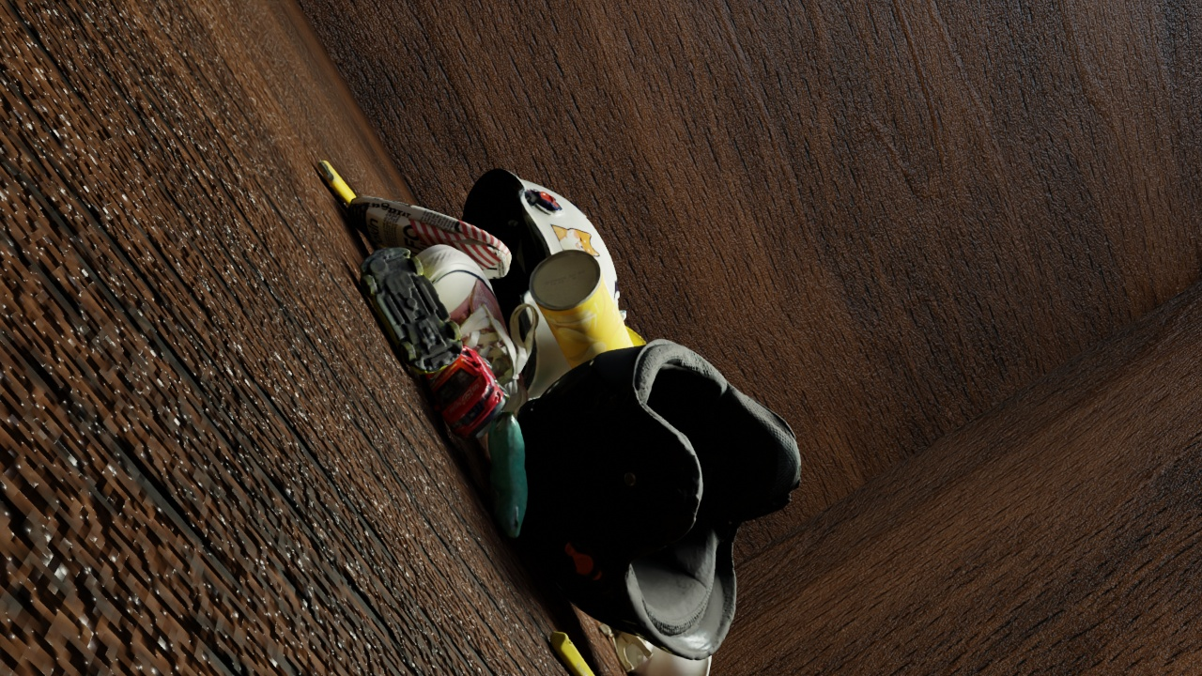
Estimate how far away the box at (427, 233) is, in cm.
81.3
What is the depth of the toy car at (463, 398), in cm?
69.0
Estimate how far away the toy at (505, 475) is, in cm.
66.7
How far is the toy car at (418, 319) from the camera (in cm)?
66.7
